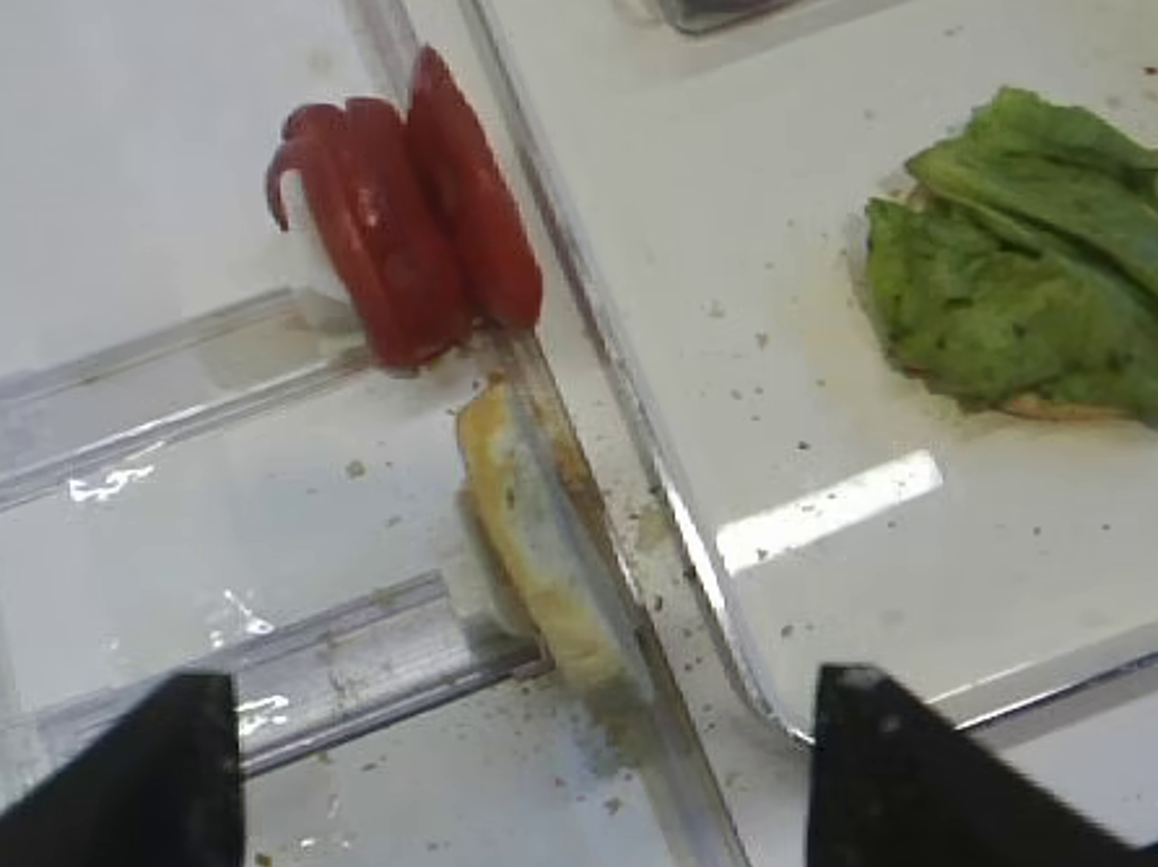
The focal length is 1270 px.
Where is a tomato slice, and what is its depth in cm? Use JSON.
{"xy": [447, 141], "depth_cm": 33.9}
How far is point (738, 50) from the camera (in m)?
0.411
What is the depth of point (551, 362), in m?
0.381
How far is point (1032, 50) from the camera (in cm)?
40.4
